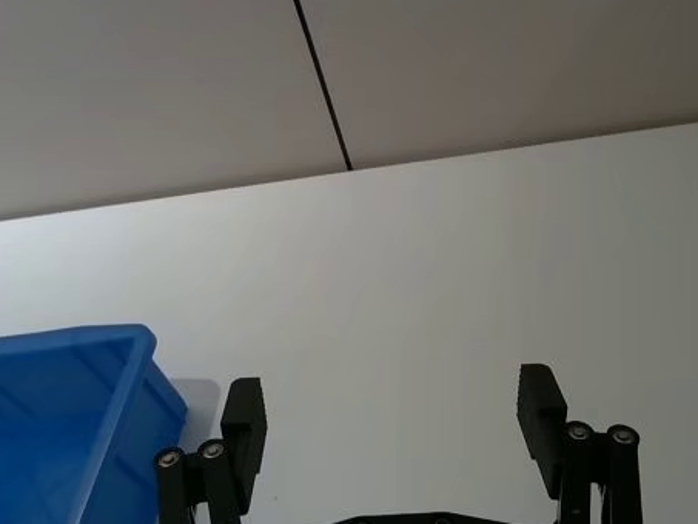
checking depth order, pixel 37,436 or pixel 97,261 nearer the camera?
pixel 37,436
I need to know which of pixel 74,332 and pixel 216,82 is farther from the camera.
pixel 216,82
In terms of distance to the camera, which is greater: pixel 516,259 or pixel 119,393?
pixel 516,259
Give the 3D distance separating pixel 516,259 and pixel 74,332. Use cm. Number only.
29.2
Between pixel 97,261 and pixel 119,393, what's the distance in cm? Number only.
24.2
How far off is pixel 349,170 from whoever took this picture in cm? Number only.
55.9
Distance of pixel 349,170 relative to pixel 37,436 in cm? Number only.
32.3
